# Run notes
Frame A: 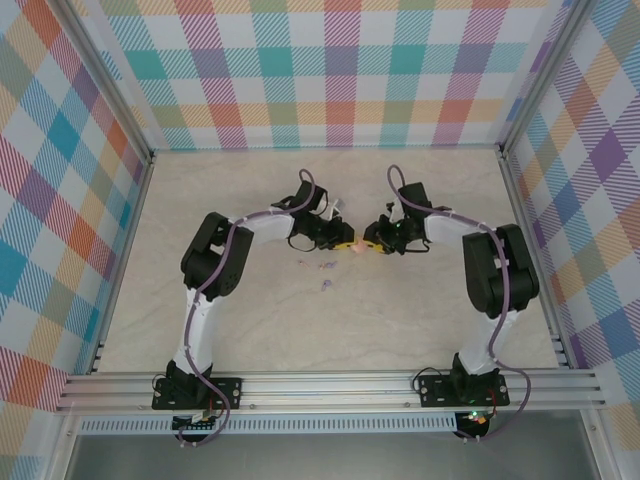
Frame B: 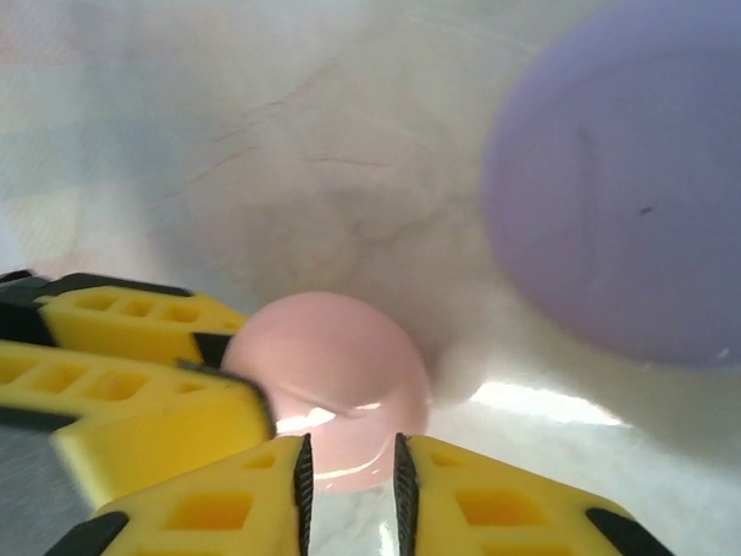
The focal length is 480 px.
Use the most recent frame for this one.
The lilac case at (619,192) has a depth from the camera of 2 inches.
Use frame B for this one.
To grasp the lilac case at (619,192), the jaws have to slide right.
